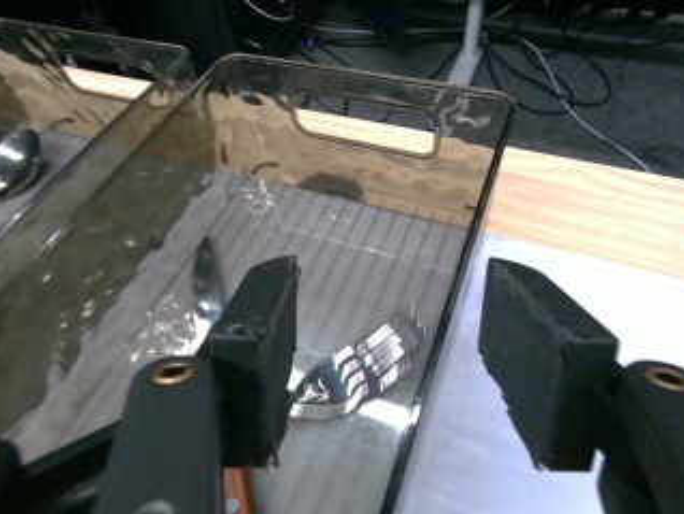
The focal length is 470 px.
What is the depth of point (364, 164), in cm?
26.7
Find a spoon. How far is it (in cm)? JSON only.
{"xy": [16, 160], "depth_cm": 29.7}
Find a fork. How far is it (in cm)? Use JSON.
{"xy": [358, 370], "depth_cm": 21.3}
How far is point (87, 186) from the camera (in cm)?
20.7
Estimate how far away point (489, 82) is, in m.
1.431
